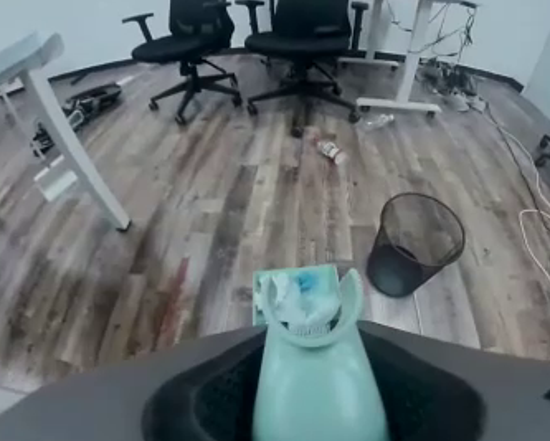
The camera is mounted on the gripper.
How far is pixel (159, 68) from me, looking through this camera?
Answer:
218.7 cm
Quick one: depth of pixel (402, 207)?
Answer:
67.4 cm
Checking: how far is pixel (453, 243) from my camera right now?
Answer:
59.7 cm
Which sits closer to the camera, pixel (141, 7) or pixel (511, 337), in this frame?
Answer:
Pixel (511, 337)
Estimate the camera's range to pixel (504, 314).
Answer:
63.1 cm
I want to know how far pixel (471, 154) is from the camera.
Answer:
113.8 cm
